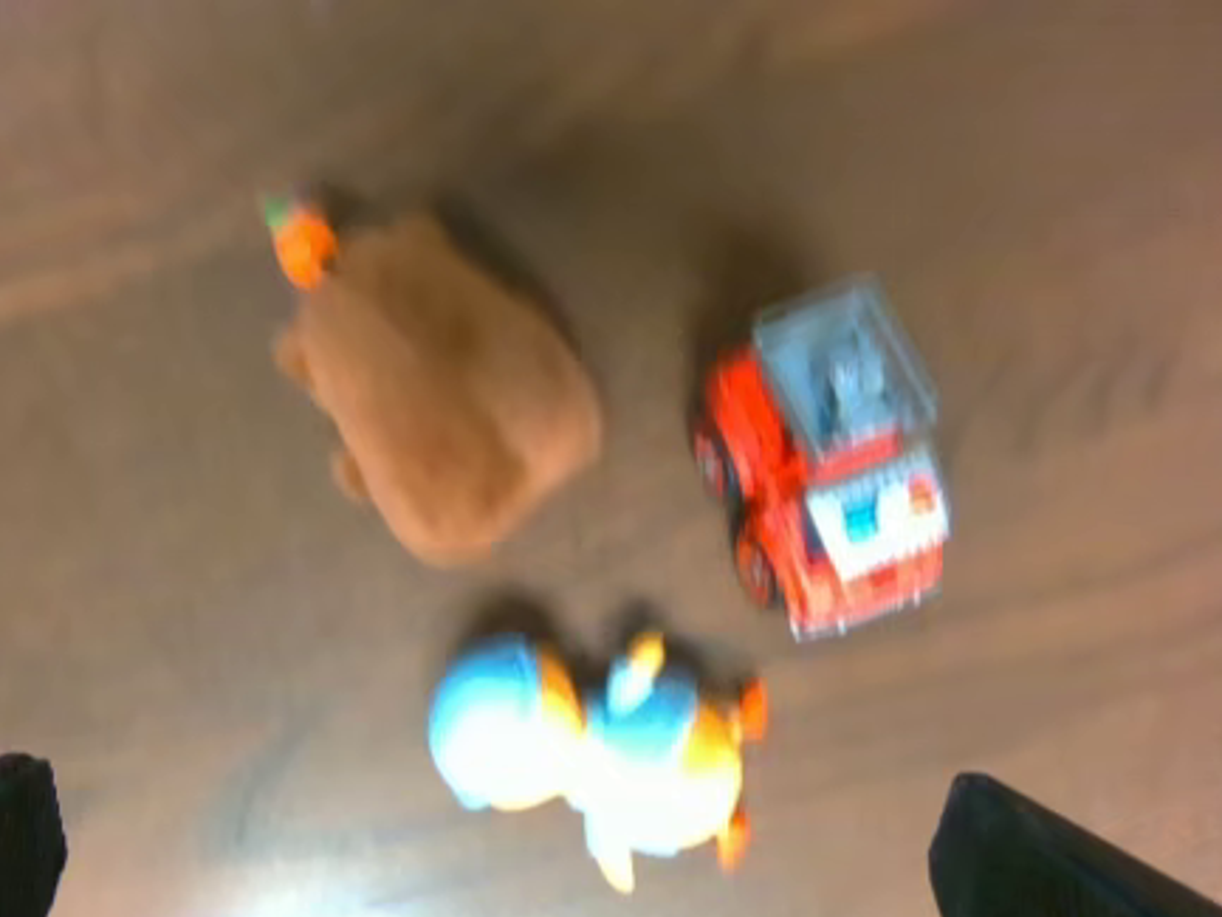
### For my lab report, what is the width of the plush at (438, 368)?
0.071m

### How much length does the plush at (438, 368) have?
0.121m

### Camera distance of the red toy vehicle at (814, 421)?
0.272m

